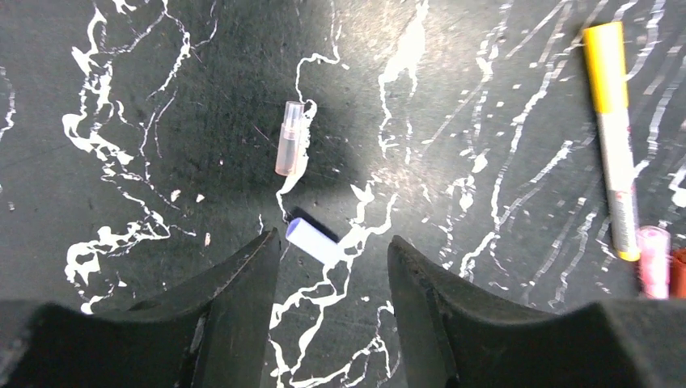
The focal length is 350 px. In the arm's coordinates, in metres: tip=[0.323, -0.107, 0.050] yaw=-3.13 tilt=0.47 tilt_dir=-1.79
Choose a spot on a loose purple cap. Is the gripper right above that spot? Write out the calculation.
Loose purple cap: at (312, 241)
Spot straight below the gripper: (325, 206)
Gap right in the image: about -0.007 m
Gap up in the image: about -0.015 m
Image right, in the arm's axes = (cos(yaw), sin(yaw)) = (cos(-3.13), sin(-3.13)) = (-1.000, -0.012)
Image up, in the arm's axes = (-sin(yaw), cos(yaw)) = (0.012, -1.000)
Move = gap right * image right + gap up * image up = -0.007 * (-1.000, -0.012) + (-0.015) * (0.012, -1.000) = (0.007, 0.015) m
Goal = tip + move = (0.323, -0.107) + (0.007, 0.015) = (0.330, -0.092) m
Distance to move = sqrt(0.007^2 + 0.015^2) = 0.017 m
Lined up (within 0.02 m)? 0.017 < 0.02, so yes
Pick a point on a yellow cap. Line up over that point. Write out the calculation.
Yellow cap: at (603, 65)
Spot straight below the gripper: (325, 206)
Gap right in the image: about 0.126 m
Gap up in the image: about 0.069 m
Image right, in the arm's axes = (cos(yaw), sin(yaw)) = (cos(-3.13), sin(-3.13)) = (-1.000, -0.012)
Image up, in the arm's axes = (-sin(yaw), cos(yaw)) = (0.012, -1.000)
Move = gap right * image right + gap up * image up = 0.126 * (-1.000, -0.012) + 0.069 * (0.012, -1.000) = (-0.125, -0.071) m
Goal = tip + move = (0.323, -0.107) + (-0.125, -0.071) = (0.198, -0.178) m
Distance to move = sqrt((-0.125)^2 + (-0.071)^2) = 0.144 m
Lined up already (within 0.02 m)? 0.144 >= 0.02, so no
